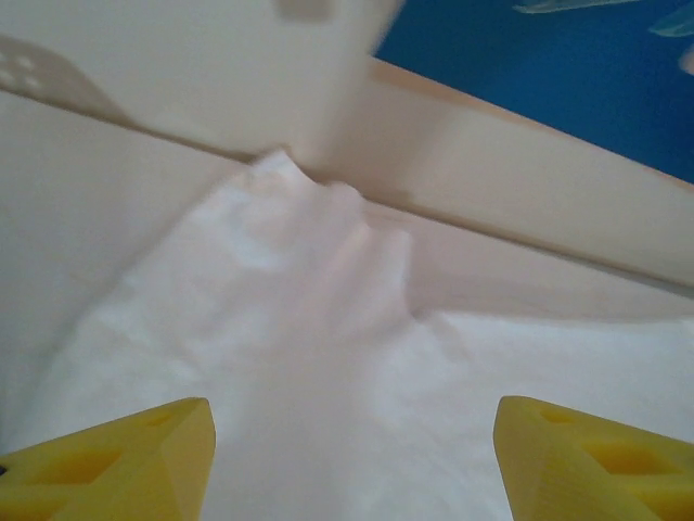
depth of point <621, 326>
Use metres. In this image, the depth of point <621, 326> is roughly 0.445 m.
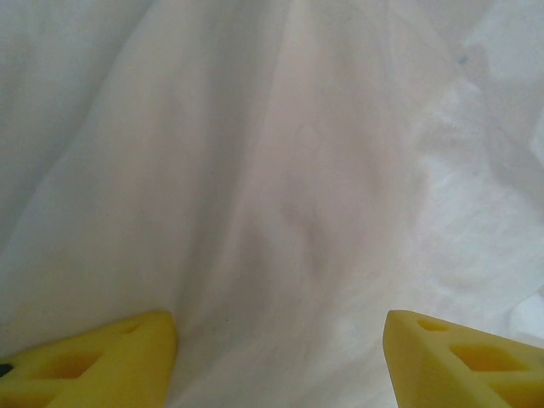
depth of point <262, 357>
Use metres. In this image, the depth of point <262, 357> is roughly 0.107 m.
